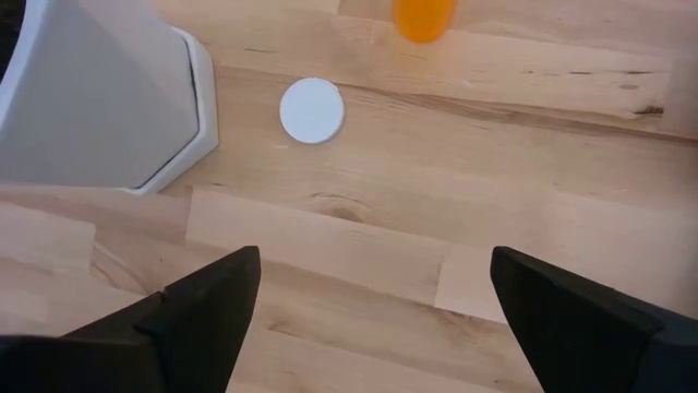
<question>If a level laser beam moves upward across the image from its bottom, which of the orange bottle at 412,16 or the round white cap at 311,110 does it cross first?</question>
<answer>The round white cap</answer>
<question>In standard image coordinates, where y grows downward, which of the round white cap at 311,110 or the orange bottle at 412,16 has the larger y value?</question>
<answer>The round white cap</answer>
